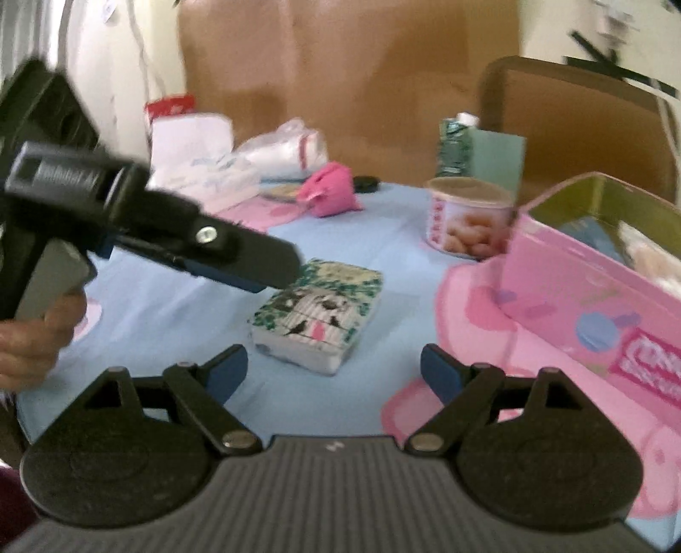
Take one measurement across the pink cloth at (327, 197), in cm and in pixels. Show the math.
Real size ≈ 5.4 cm
Opposite edges: (319, 170), (333, 215)
Size in the image = √((333 - 319)² + (215 - 170)²) = 47 px
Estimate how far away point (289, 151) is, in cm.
48.0
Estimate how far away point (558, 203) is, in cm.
21.8
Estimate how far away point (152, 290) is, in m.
0.239
